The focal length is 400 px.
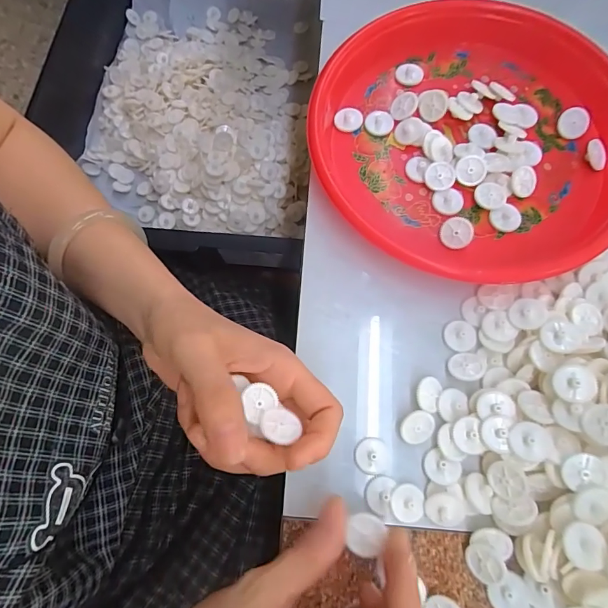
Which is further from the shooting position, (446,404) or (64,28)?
(64,28)

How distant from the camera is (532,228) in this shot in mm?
289

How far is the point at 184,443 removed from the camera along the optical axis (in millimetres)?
349

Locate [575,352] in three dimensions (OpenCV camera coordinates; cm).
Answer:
(16.3, 2.9, 24.3)

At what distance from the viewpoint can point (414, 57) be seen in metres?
0.335

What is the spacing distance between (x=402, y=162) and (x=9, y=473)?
1.013 ft

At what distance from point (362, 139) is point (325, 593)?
30.8 centimetres

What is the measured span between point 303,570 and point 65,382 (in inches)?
6.31

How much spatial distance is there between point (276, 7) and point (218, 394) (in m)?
0.674

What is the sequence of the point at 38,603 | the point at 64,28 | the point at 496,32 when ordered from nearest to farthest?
the point at 38,603 → the point at 496,32 → the point at 64,28

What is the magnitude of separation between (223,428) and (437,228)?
0.208 metres

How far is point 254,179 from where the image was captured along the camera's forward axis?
1.623 feet

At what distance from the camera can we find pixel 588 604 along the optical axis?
20.3cm

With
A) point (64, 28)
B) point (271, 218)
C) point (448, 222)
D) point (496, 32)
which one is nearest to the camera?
point (448, 222)

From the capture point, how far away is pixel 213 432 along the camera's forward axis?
6.78 inches

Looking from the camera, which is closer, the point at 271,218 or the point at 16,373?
the point at 16,373

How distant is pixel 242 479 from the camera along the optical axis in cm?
33.9

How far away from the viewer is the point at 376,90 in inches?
12.97

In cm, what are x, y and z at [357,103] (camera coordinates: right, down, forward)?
(4.3, -16.3, 32.8)

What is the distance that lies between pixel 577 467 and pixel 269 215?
15.19 inches

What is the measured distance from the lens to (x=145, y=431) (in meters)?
0.298

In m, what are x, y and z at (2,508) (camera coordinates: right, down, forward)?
(-0.134, 0.091, 0.180)

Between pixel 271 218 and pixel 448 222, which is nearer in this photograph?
pixel 448 222
